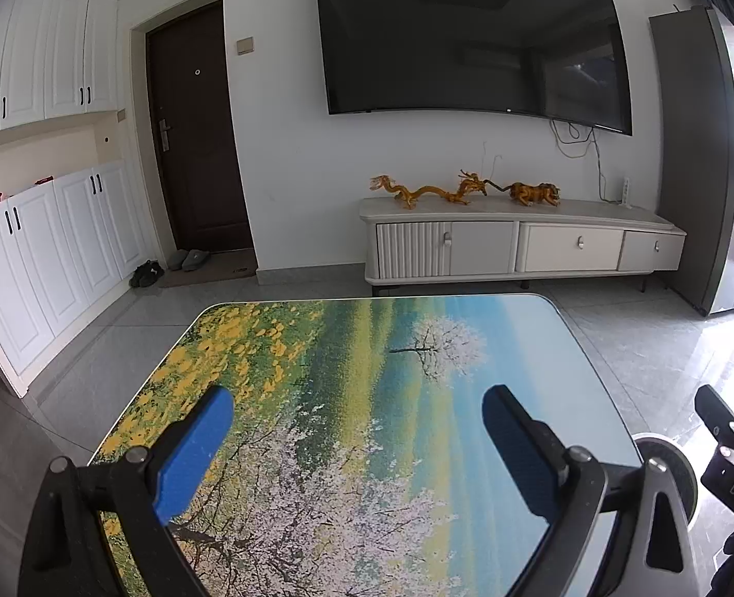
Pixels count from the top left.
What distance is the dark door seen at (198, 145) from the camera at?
187 cm or so.
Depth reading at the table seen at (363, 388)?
About 34 cm from the camera.
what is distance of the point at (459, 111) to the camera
Maybe 119 cm.
